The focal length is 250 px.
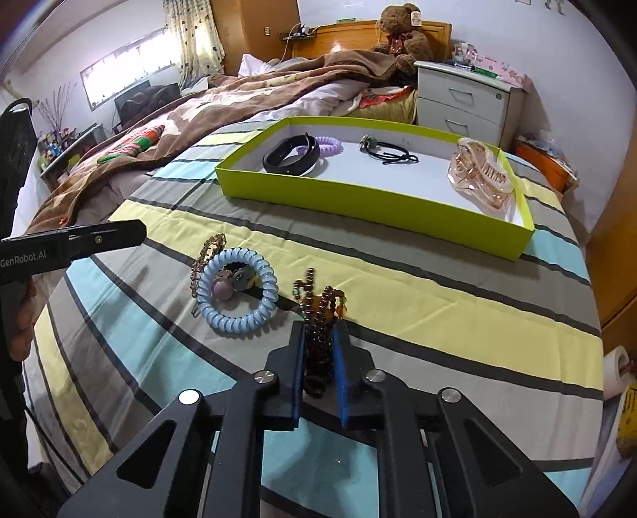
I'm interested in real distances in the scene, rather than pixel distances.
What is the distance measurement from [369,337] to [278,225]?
115mm

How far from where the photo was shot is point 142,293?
0.552 ft

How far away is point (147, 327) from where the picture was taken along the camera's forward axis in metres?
0.147

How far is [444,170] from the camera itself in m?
0.226

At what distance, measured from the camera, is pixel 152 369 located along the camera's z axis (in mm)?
126

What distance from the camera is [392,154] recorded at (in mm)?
237

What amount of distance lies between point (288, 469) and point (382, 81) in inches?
47.28

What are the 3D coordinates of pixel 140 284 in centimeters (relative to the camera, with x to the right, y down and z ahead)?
(-15.5, 1.5, 17.5)

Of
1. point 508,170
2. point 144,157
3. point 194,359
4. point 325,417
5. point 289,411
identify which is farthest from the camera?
point 144,157

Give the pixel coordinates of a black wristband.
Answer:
(290, 157)

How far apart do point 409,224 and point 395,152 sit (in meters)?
0.136

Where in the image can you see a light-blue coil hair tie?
(235, 325)

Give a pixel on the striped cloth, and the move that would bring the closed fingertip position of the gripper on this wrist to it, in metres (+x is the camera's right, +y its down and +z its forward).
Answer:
(438, 318), offset (0.071, -0.006, 0.001)

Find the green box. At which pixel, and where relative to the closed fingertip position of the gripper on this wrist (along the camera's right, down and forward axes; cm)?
(358, 203), offset (2.9, -8.4, 4.5)

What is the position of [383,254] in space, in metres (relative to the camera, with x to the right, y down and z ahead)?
(0.046, -0.009, 0.165)

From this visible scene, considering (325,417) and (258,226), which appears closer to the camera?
(325,417)

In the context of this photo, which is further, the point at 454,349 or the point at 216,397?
the point at 454,349

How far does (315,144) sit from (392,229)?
127mm

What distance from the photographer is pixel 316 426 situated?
10.3 centimetres

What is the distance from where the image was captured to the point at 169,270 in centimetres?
18.1

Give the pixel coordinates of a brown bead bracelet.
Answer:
(318, 302)

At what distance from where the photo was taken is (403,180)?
216 mm
